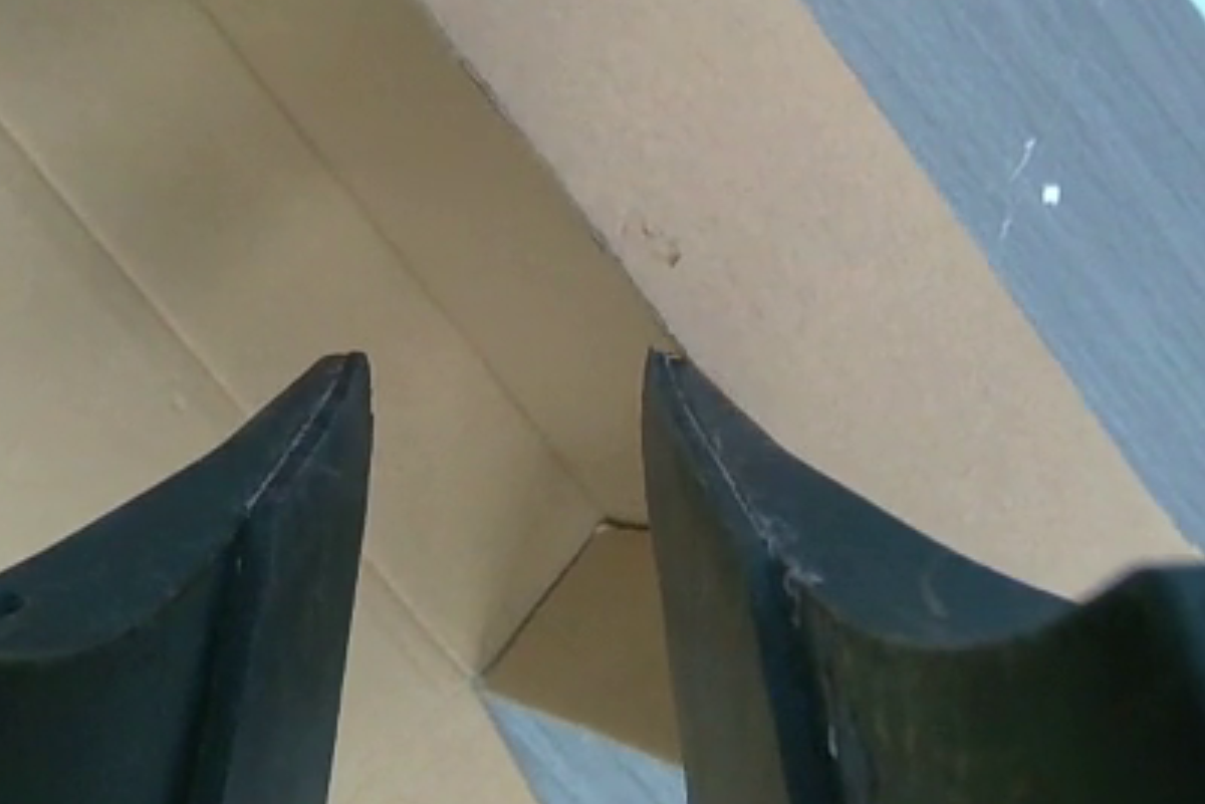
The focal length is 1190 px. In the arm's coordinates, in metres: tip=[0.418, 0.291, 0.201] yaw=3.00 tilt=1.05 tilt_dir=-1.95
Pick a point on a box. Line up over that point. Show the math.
Box: pixel (140, 109)
Where the gripper would land: (246, 380)
Gap right in the image ≈ -0.030 m
Gap up in the image ≈ 0.071 m
Image right, in the arm's axes = (cos(yaw), sin(yaw)) = (cos(3.00), sin(3.00)) = (-0.990, 0.141)
Image up, in the arm's axes = (-sin(yaw), cos(yaw)) = (-0.141, -0.990)
Move = gap right * image right + gap up * image up = -0.030 * (-0.990, 0.141) + 0.071 * (-0.141, -0.990) = (0.020, -0.075) m
New position = tip + move = (0.418, 0.291) + (0.020, -0.075) = (0.438, 0.216) m
Length of the move = sqrt(0.020^2 + (-0.075)^2) = 0.078 m
Lined up already (within 0.02 m)? 0.078 >= 0.02, so no
